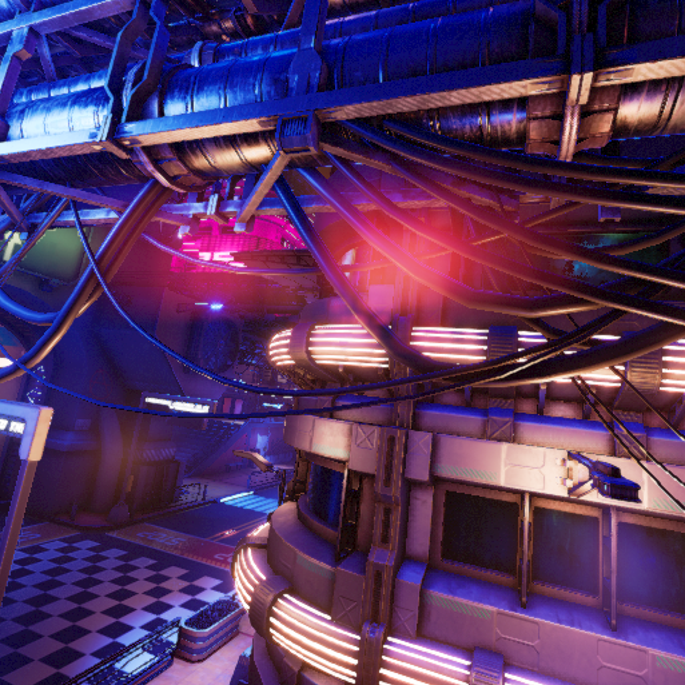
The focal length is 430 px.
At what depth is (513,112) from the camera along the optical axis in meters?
3.89

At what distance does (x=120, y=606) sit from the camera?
55.1 feet

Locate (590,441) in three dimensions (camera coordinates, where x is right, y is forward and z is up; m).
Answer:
(3.84, 6.51, -1.50)

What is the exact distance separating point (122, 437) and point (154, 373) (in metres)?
5.40

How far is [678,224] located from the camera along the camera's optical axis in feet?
13.8

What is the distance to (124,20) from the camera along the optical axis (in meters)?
6.20

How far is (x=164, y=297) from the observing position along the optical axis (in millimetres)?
25430

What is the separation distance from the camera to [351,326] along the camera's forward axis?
7.61m

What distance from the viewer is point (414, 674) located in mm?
6211

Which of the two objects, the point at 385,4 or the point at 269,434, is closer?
the point at 385,4

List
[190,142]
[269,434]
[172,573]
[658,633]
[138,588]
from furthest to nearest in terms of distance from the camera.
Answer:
[269,434]
[172,573]
[138,588]
[658,633]
[190,142]

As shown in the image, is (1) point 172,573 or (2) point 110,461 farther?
(2) point 110,461

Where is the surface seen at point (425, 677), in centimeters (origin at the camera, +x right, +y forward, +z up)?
(116, 616, -458)

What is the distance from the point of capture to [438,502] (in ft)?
24.5

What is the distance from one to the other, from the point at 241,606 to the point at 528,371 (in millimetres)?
15358

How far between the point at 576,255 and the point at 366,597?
5.84m

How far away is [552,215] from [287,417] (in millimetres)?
6933

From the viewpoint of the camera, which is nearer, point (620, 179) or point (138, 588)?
point (620, 179)

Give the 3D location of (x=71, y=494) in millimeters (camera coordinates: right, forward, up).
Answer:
(-15700, 26441, -8742)

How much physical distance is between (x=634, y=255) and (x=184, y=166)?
288 inches

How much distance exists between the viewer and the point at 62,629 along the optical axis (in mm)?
15044

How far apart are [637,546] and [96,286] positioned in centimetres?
895

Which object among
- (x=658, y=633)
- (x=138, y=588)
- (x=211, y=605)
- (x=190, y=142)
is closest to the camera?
(x=190, y=142)
